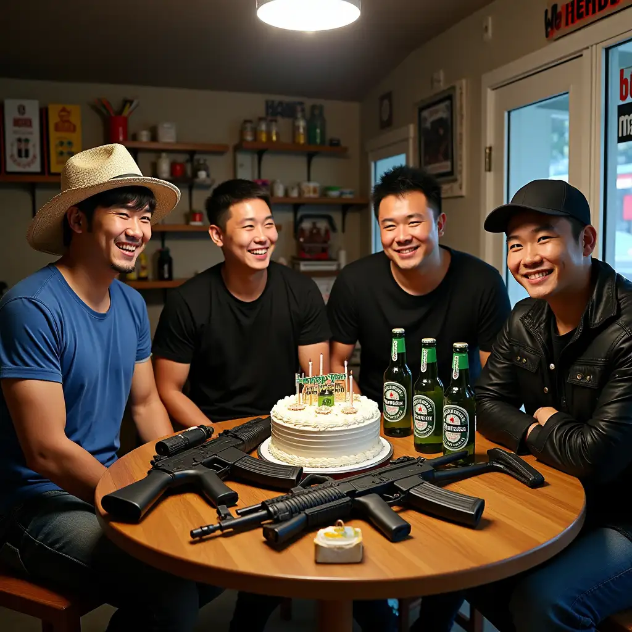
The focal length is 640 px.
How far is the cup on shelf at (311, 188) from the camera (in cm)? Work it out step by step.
Edge pixels: (299, 189), (320, 189)
Real span: about 16.1 cm
Span in pixels = 320 - 299 = 21 px
Distance from the camera = focal length * real span / span in pixels = 640 * 16.1 / 21 = 490.7 cm
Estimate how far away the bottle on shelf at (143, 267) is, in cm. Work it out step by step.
Edge pixels: (142, 252), (144, 280)
Real span: about 20.9 cm
Span in pixels = sqrt((144 - 142)^2 + (280 - 252)^2) = 28 px
Distance from the camera = focal length * real span / span in pixels = 640 * 20.9 / 28 = 477.7 cm
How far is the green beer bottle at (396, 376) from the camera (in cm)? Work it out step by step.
Edge pixels: (397, 328), (396, 437)
Real span: about 30.7 cm
Span in pixels = sqrt((397 - 396)^2 + (437 - 328)^2) = 109 px
Distance from the camera = focal length * real span / span in pixels = 640 * 30.7 / 109 = 180.3 cm
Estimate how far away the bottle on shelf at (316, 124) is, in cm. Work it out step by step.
Edge pixels: (316, 103), (316, 144)
Real span: about 32.7 cm
Span in pixels = 144 - 103 = 41 px
Distance from the camera = focal length * real span / span in pixels = 640 * 32.7 / 41 = 510.4 cm
